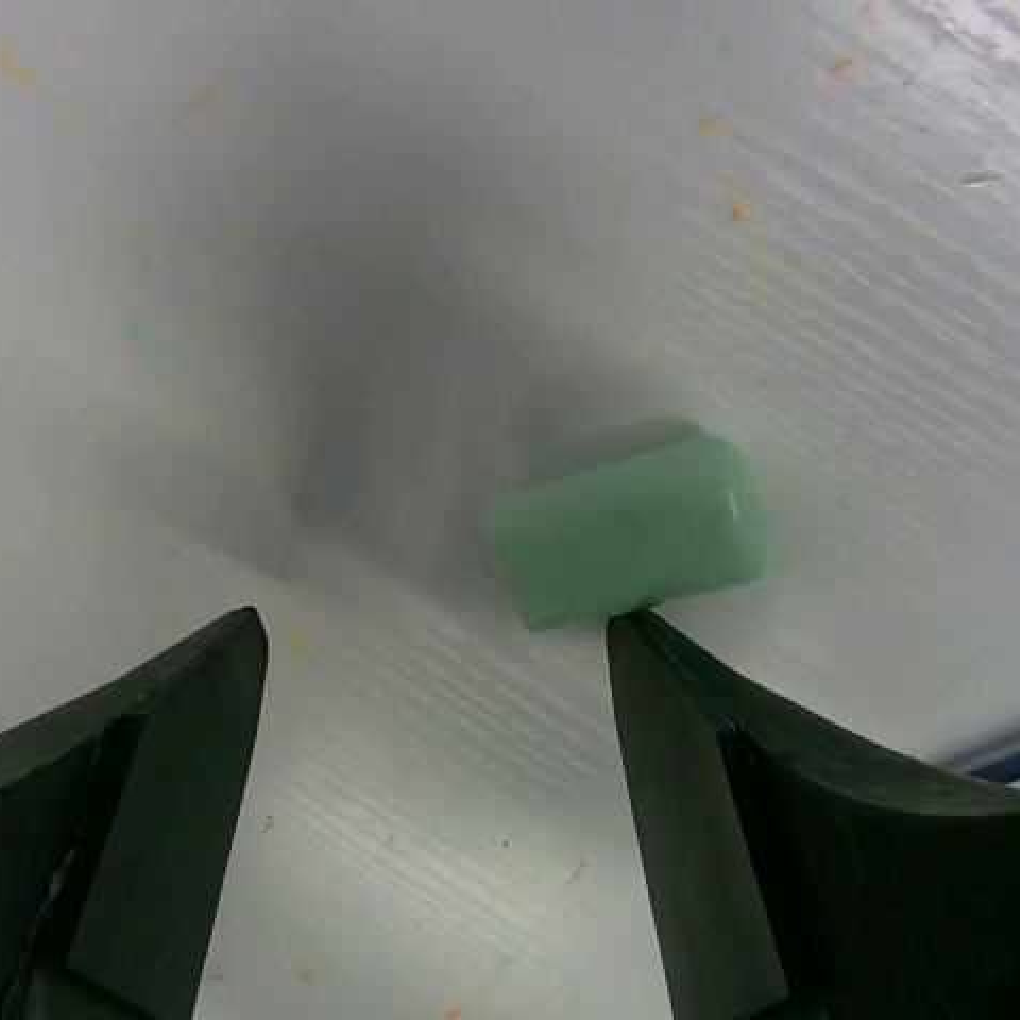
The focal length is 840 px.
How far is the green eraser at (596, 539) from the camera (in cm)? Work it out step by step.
Real span: about 4.5 cm
Opposite edges: (502, 563), (762, 498)
Span in pixels = sqrt((762 - 502)^2 + (563 - 498)^2) = 268 px
Distance from the camera = focal length * real span / span in pixels = 840 * 4.5 / 268 = 14.1 cm
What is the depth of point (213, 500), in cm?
15.7
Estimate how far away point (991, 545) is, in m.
0.131
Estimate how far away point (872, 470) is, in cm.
13.1
